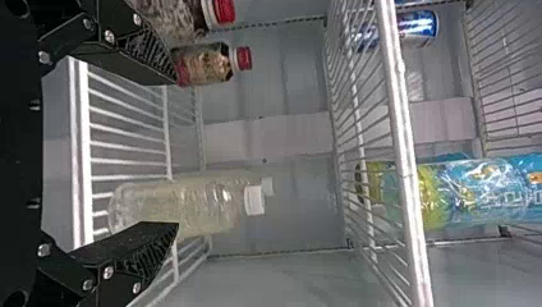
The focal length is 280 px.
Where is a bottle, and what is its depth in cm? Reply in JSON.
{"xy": [207, 62], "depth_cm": 43.2}
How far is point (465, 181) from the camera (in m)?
0.258
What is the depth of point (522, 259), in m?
0.411
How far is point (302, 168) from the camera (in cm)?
58.7
